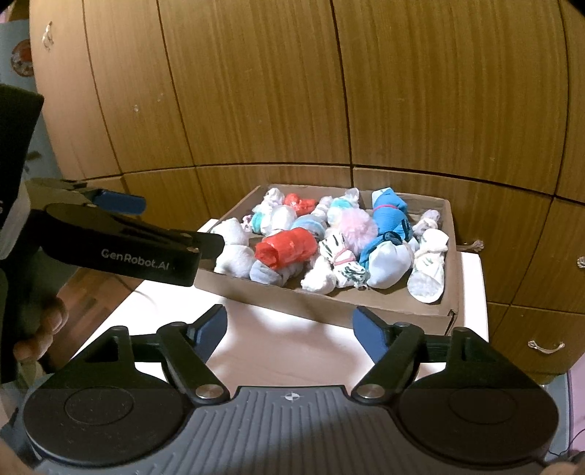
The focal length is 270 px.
Could you figure out which of the shallow cardboard box at (329, 303) and the red roll at (289, 248) is farther away? Tell me briefly.
Answer:
The red roll, it's more distant.
Please compute the straight-line distance between the shallow cardboard box at (329, 303) and the white table at (292, 350). Tell me briefly.
Answer:
approx 6.0 cm
Okay, pixel (373, 334) versus the white table at (292, 350): which one's closer to the camera? Tell me briefly.
Answer:
The nearer one is pixel (373, 334).
Need depth of pixel (401, 315) from the camera. Tell me briefly.
Answer:
Its depth is about 22.6 cm.
how far apart the red roll at (289, 248) and pixel (122, 112)
Tell me briefly.
Answer:
Around 57.4 cm, point to point.
Can you measure pixel (468, 311) to pixel (177, 429)? Tell me briefly.
Answer:
Estimated: 30.2 cm.
